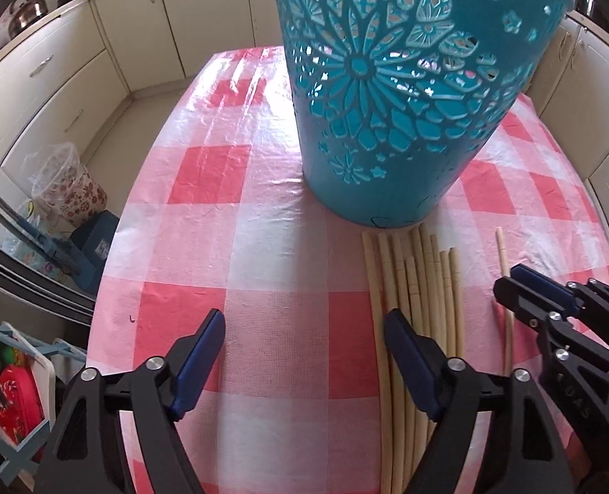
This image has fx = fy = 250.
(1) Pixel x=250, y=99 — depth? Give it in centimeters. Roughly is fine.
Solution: 19
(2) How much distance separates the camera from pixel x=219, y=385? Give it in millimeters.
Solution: 100
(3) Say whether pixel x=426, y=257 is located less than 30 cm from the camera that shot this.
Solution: yes
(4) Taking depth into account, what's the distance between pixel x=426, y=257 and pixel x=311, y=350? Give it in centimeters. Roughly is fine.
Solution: 8
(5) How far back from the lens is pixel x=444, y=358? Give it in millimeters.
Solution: 74
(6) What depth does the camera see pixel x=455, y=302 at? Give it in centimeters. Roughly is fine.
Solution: 12
